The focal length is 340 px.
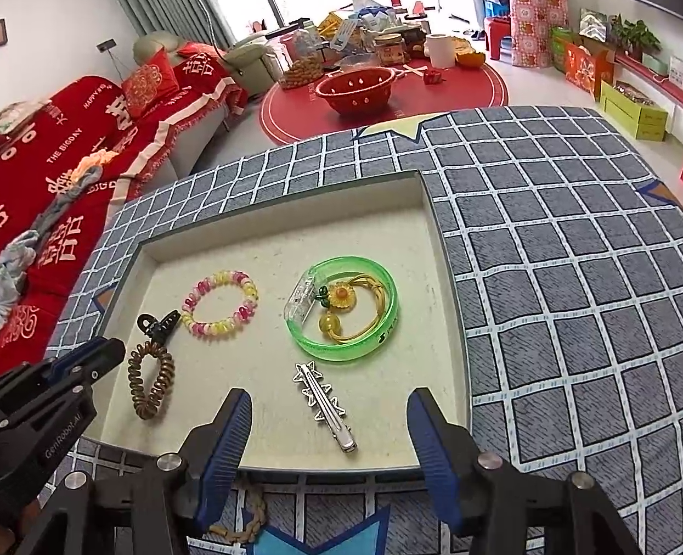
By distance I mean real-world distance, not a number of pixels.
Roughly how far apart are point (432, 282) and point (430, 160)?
6.08 inches

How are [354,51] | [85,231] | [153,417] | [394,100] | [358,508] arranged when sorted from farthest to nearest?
[354,51] > [85,231] > [394,100] > [153,417] > [358,508]

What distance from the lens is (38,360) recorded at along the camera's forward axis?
22.86 inches

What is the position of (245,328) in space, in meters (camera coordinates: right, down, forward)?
(-0.071, 0.036, 0.240)

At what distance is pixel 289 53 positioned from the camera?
3.371ft

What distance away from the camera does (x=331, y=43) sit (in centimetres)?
102.7

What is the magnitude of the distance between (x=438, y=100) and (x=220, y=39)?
2869 mm

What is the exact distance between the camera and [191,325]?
24.5cm

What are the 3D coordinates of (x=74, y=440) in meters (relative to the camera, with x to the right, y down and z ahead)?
(-0.133, 0.078, 0.114)

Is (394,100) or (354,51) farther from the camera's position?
(354,51)

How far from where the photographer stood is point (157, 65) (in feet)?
5.13

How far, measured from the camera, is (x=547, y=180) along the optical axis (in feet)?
0.85

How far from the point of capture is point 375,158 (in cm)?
33.9

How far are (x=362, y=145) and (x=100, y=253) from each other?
1.325ft

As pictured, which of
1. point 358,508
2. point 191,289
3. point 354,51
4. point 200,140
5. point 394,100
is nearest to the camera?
point 358,508

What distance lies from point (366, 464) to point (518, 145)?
328 millimetres

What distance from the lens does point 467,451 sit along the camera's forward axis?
78 mm

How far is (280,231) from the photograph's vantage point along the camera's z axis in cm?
29.8

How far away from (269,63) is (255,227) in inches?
90.92

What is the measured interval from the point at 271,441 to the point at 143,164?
4.269 ft

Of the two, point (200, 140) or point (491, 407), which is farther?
point (200, 140)

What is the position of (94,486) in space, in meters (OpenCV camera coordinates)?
(-0.063, 0.051, 0.056)

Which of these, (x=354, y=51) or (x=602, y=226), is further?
(x=354, y=51)
